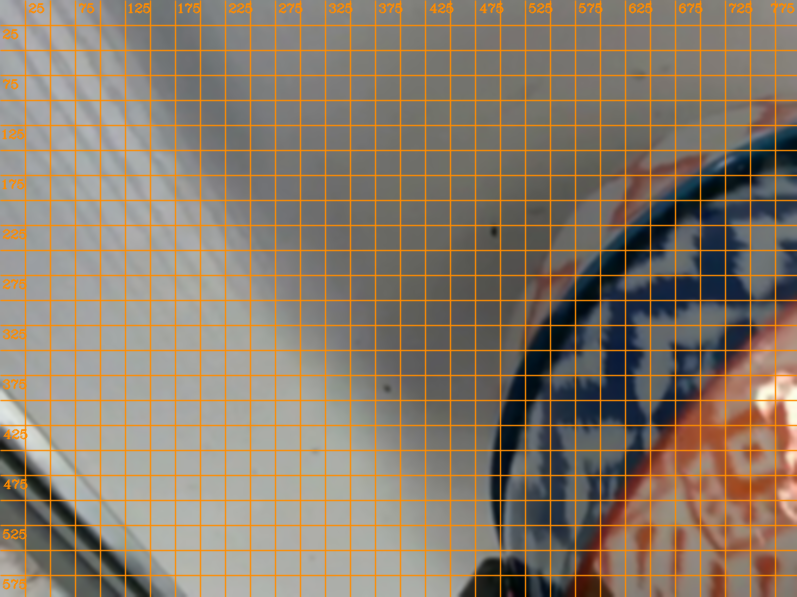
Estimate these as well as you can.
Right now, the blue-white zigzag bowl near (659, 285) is 4.7 cm from the gripper tips.
